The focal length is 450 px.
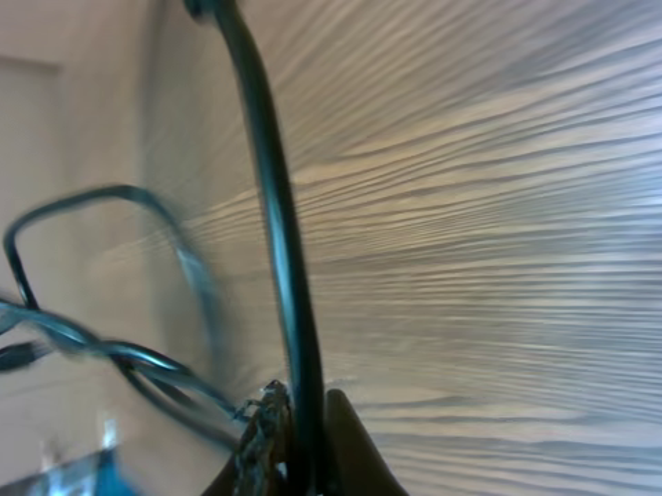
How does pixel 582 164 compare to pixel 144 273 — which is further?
pixel 144 273

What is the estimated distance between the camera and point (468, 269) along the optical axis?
0.253 metres

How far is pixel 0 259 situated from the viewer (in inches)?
31.74

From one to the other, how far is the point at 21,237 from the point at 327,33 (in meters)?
0.797

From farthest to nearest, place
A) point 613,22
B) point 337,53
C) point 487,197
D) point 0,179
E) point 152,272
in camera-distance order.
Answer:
point 0,179
point 152,272
point 337,53
point 487,197
point 613,22

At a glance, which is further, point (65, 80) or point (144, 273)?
point (65, 80)

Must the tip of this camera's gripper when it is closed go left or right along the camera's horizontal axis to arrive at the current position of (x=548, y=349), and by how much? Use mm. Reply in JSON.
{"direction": "right", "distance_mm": 111}

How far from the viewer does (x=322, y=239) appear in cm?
34.1

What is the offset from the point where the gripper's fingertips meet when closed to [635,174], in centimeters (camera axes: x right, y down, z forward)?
(13.1, -6.5, 9.5)

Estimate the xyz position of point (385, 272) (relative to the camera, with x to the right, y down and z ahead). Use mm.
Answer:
(36, 16, 298)

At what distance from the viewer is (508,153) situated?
0.228 meters

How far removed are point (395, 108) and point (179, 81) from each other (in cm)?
30.7

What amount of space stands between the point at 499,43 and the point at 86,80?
733 millimetres

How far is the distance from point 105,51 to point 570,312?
70.1 centimetres

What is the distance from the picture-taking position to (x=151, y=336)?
2.120ft

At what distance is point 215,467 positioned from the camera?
0.532 m

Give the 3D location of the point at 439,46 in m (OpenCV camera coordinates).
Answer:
(0.060, -0.112, 0.249)

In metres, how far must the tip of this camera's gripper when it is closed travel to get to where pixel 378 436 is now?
0.250

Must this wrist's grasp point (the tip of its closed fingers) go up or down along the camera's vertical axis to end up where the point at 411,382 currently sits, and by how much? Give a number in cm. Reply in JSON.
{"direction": "down", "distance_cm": 5.3}

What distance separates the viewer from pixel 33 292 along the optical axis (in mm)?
834

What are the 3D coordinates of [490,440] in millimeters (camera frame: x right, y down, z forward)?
(90, 109, 256)

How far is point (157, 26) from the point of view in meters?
0.509

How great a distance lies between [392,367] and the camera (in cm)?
30.4

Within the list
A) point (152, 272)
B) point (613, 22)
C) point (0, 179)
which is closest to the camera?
point (613, 22)

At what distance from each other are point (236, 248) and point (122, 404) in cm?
54.5

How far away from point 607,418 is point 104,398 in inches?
36.12

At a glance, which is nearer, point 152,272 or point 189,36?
point 189,36
